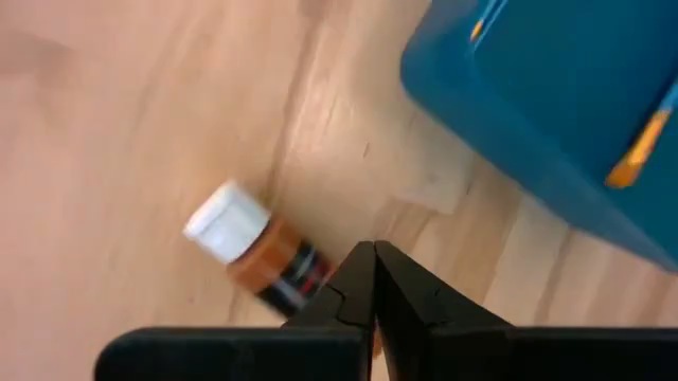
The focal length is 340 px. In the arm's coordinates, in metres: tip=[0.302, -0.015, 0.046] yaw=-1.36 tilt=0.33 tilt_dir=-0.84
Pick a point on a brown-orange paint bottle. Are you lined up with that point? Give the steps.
Brown-orange paint bottle: at (255, 246)
Spot straight below the gripper: (327, 211)
Offset right in the image ~ -0.035 m
Offset up in the image ~ -0.007 m
Image right, in the arm's axes = (cos(yaw), sin(yaw)) = (cos(-1.36), sin(-1.36)) = (0.209, -0.978)
Image up, in the arm's axes = (-sin(yaw), cos(yaw)) = (0.978, 0.209)
Move = offset right * image right + offset up * image up = -0.035 * (0.209, -0.978) + (-0.007) * (0.978, 0.209) = (-0.014, 0.033) m
Target = tip + move = (0.302, -0.015) + (-0.014, 0.033) = (0.288, 0.018) m
Length of the move = sqrt((-0.014)**2 + 0.033**2) = 0.036 m
Lined up (within 0.02 m)? 0.036 >= 0.02, so no
